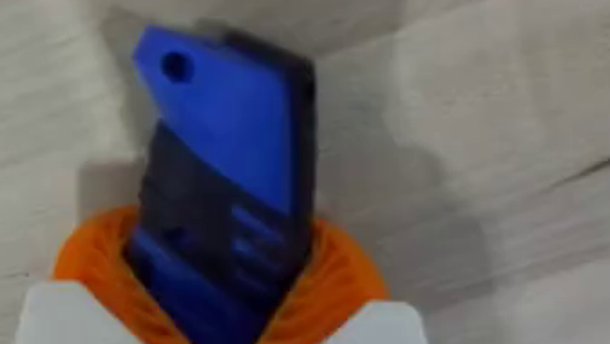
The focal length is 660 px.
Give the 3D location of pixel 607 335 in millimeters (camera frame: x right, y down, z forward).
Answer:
(103, 57, 244)

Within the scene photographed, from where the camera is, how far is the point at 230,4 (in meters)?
0.18

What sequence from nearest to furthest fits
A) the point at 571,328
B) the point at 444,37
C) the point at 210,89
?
the point at 210,89 < the point at 444,37 < the point at 571,328

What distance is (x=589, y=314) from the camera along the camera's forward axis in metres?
0.24

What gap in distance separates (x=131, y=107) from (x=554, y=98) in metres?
0.12

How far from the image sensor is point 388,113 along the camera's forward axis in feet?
0.66

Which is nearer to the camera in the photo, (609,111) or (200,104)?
(200,104)

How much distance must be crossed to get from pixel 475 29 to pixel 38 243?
14.4 centimetres

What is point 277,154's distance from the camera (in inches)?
6.64

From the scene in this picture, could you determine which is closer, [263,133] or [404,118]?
[263,133]

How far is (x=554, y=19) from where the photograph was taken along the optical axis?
202mm

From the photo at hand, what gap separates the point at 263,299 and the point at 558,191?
0.10 m

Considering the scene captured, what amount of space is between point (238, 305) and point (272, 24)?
0.08 m

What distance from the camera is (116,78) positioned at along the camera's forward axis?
0.18 metres

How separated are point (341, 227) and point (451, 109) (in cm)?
4.8

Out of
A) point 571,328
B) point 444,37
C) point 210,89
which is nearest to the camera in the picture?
point 210,89

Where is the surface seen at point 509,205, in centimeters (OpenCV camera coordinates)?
(6.3, 1.1, 22.0)

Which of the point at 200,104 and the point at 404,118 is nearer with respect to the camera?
the point at 200,104

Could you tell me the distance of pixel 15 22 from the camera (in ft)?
0.57

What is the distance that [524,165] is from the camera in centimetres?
21.6

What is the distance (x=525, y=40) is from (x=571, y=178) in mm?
48

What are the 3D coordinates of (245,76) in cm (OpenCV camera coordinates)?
(-1.5, -2.4, 16.6)

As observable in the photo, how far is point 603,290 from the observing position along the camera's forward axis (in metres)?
0.24
